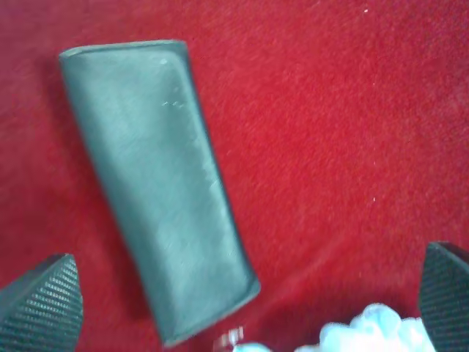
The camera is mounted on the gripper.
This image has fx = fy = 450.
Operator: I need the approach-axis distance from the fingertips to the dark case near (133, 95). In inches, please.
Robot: Around 5.9 in forward.
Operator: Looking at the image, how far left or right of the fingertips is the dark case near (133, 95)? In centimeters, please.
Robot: Something like 6.0 cm left.
